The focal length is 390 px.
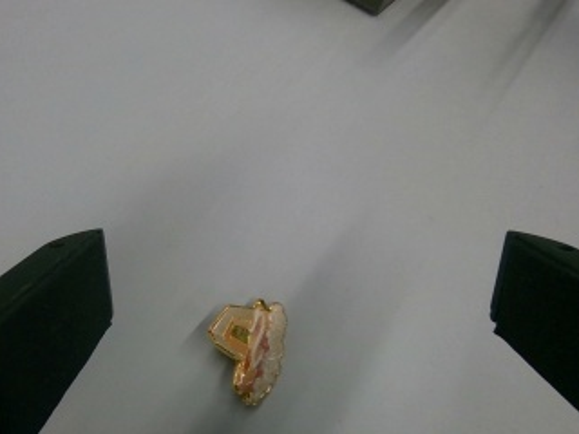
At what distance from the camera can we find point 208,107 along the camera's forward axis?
213 millimetres

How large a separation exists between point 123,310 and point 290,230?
3.17 inches

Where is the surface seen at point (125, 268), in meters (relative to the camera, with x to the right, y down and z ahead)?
(-0.070, 0.022, 0.164)

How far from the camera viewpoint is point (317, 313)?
16.9cm

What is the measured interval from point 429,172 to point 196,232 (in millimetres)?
128

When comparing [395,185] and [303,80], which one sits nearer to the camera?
[395,185]

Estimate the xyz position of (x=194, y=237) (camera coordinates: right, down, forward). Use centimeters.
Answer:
(-4.3, 0.9, 17.6)

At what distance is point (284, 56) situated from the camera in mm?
241

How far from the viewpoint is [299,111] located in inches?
8.76

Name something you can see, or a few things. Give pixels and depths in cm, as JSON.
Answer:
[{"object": "worktop", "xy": [245, 136], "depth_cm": 20.7}, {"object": "small gold clip", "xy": [250, 351], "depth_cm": 14.9}]

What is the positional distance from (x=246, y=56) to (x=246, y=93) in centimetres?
3.0

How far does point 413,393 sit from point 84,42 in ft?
0.816

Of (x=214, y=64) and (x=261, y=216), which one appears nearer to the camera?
(x=261, y=216)

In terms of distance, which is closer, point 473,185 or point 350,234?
point 350,234

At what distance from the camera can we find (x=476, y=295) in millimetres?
186

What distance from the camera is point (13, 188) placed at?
0.171m

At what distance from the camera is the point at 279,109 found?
0.723 feet

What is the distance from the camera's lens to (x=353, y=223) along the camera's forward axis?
0.635 feet
